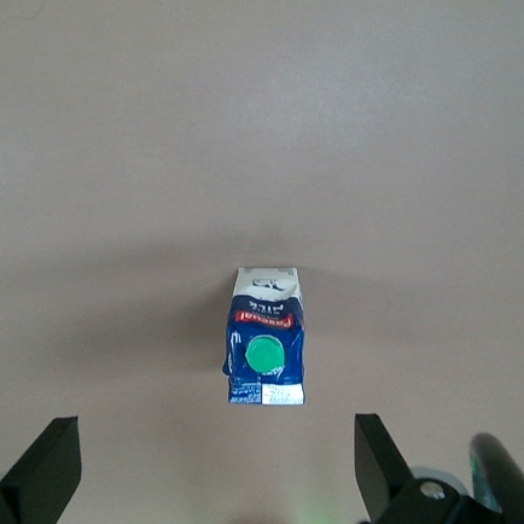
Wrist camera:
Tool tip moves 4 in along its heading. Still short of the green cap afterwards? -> yes
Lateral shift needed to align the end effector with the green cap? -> right 1 in
